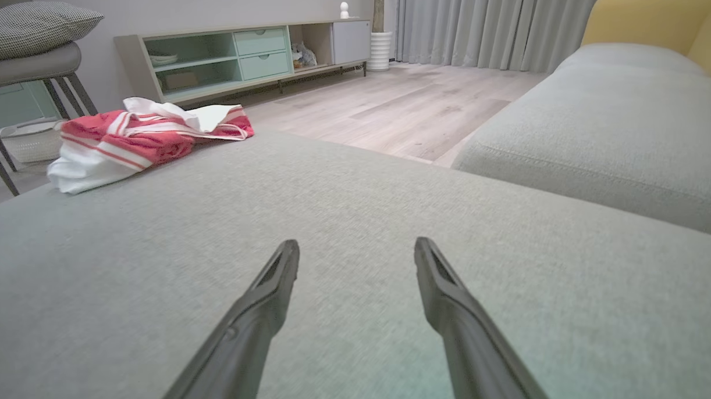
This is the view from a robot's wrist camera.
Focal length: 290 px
Which is nearest the camera out of the garment @ [146, 138] and the spot at pixel [498, 70]? Use a full sentence.
Between the spot at pixel [498, 70] and the garment @ [146, 138], the nearer to the camera turns out to be the garment @ [146, 138].
does the camera sit more than 0.09m from the spot at pixel [458, 239]
Yes or no?
Yes.
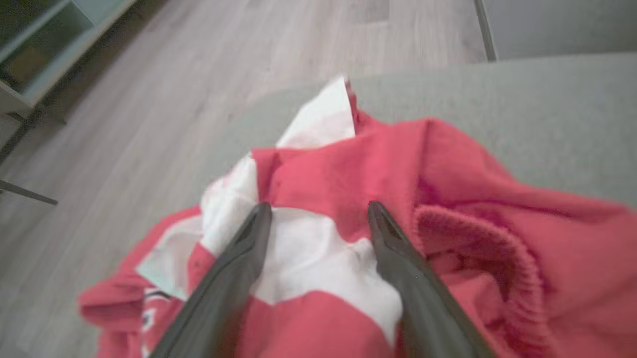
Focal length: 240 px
Which is nearest the camera out of the spot at pixel [114, 164] and the spot at pixel [103, 238]? Use a full sentence.
Between the spot at pixel [103, 238] and the spot at pixel [114, 164], the nearer to the camera turns out to be the spot at pixel [103, 238].
does the camera sit more than 0.24m from the spot at pixel [523, 121]
Yes or no?
No.
